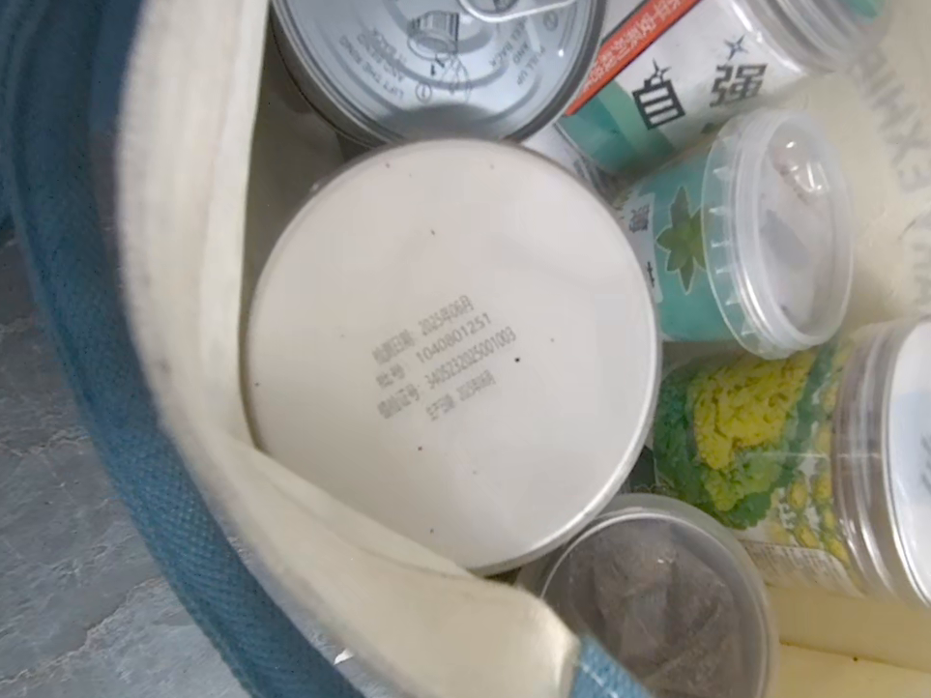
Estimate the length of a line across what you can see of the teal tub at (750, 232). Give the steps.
Actual span: about 6.2 cm
Opposite edges: (709, 141), (789, 354)
Span in the image = sqrt((789 - 709)^2 + (354 - 141)^2) = 228 px
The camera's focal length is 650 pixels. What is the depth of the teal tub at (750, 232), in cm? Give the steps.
Depth = focal length * actual span / span in the image = 650 * 6.2 / 228 = 17.7 cm
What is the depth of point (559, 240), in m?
0.137
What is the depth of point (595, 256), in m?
0.139
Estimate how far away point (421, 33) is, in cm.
14.0
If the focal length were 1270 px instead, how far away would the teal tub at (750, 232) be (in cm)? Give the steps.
Depth = focal length * actual span / span in the image = 1270 * 6.2 / 228 = 34.5 cm
